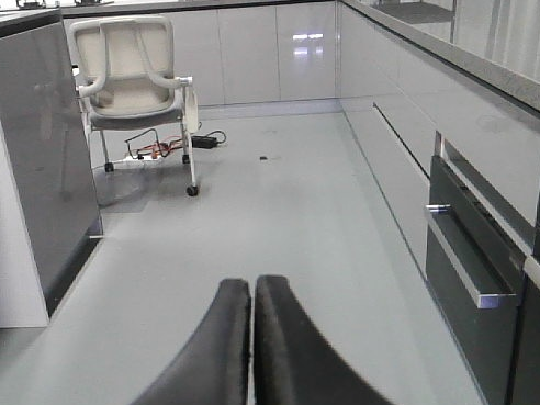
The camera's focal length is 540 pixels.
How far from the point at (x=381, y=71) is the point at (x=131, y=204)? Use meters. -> About 1.31 m.
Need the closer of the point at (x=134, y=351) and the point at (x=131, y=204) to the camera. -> The point at (x=134, y=351), I think.
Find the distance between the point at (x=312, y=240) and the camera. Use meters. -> I'd estimate 2.16 m.
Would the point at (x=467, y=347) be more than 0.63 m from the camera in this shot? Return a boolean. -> True
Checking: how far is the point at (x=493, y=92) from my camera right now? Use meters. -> Approximately 1.02 m.
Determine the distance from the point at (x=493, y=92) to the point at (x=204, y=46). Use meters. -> It comes to 2.99 m.
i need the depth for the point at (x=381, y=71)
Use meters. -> The camera is 2.15 m from the point at (x=381, y=71).
